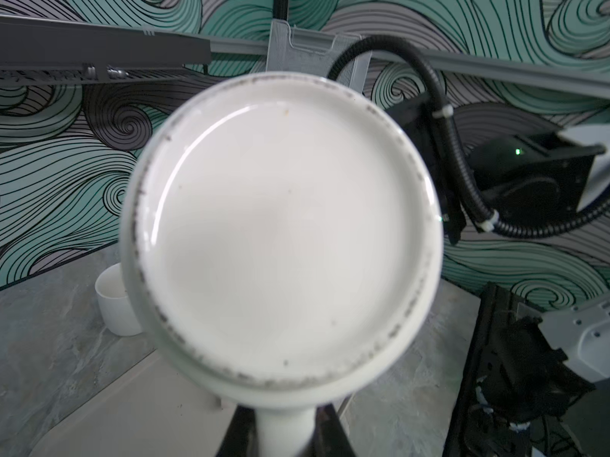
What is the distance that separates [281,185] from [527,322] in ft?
1.477

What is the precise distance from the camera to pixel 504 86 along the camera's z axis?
21.14 inches

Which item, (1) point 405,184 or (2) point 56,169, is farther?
(2) point 56,169

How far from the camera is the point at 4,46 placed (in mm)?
271

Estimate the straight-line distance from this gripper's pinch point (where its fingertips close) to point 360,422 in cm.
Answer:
35.9

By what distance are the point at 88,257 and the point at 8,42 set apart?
1.269 feet

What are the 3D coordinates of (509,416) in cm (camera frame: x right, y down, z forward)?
(28.7, 24.9, 38.1)

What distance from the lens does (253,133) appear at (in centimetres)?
6.3

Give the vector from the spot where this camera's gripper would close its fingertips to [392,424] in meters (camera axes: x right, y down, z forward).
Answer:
(0.135, 0.214, 0.286)

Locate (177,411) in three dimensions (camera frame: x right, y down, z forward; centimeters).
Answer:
(-17.7, 23.7, 33.6)

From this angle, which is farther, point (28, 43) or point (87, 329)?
point (87, 329)

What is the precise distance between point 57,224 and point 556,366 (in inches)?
33.68

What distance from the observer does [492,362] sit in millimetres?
474

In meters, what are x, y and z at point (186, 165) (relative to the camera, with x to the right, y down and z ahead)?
(-0.028, -0.014, 0.059)

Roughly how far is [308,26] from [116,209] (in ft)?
2.180

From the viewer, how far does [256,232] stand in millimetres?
59

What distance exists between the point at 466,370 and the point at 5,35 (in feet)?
2.587

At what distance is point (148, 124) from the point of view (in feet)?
1.890

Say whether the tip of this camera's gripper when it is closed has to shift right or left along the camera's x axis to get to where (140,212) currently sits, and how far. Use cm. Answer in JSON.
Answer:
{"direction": "left", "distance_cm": 2.7}

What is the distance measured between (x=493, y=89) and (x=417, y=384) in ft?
1.778

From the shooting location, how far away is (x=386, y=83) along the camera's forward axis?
2.133 feet

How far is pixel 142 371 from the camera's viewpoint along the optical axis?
365 millimetres

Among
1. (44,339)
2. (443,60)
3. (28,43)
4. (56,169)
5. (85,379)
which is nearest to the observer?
(28,43)

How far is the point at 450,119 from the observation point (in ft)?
0.618

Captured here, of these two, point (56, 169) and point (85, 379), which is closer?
point (85, 379)

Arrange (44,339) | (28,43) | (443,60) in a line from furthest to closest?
1. (443,60)
2. (44,339)
3. (28,43)

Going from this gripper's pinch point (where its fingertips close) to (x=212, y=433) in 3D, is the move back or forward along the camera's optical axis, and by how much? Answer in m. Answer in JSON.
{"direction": "forward", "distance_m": 0.232}
